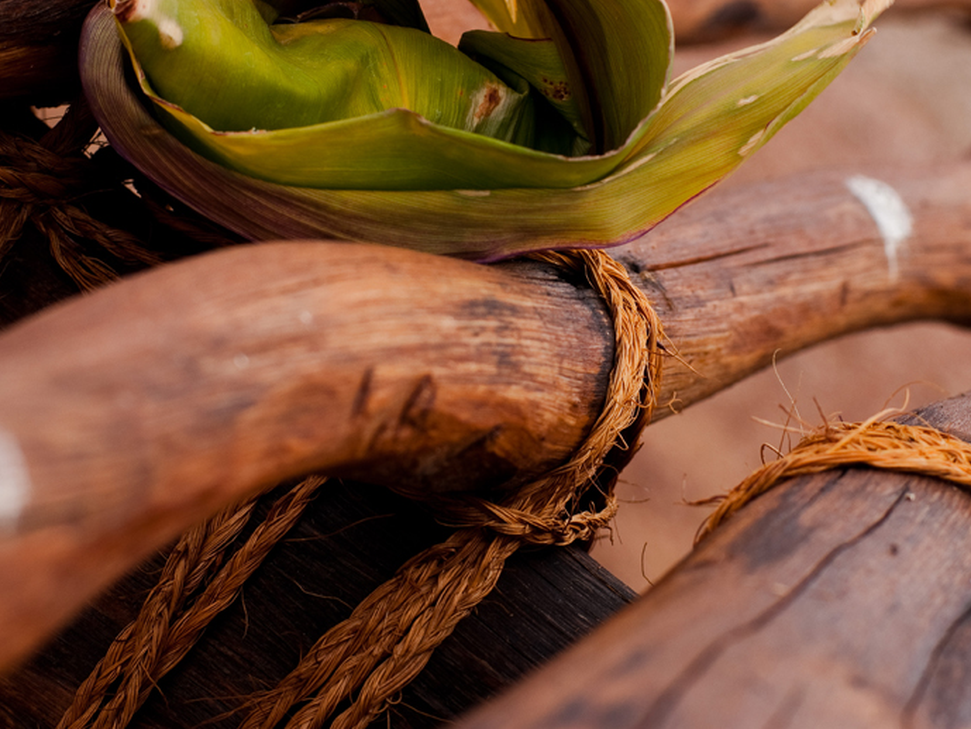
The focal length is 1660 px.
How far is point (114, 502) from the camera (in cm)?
30.9
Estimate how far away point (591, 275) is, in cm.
44.6
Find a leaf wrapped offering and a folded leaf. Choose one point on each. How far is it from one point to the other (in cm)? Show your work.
Leaf wrapped offering: at (364, 66), depth ≈ 42.1 cm
Folded leaf: at (503, 213), depth ≈ 41.1 cm
Offset in the image plane ≈ 5.1 cm
Depth offset = 42.1 - 41.1 = 1.0 cm
Straight-line distance = √(offset in the image plane² + depth offset²) = √(5.1² + 1.0²) = 5.2 cm
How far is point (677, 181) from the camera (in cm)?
42.0
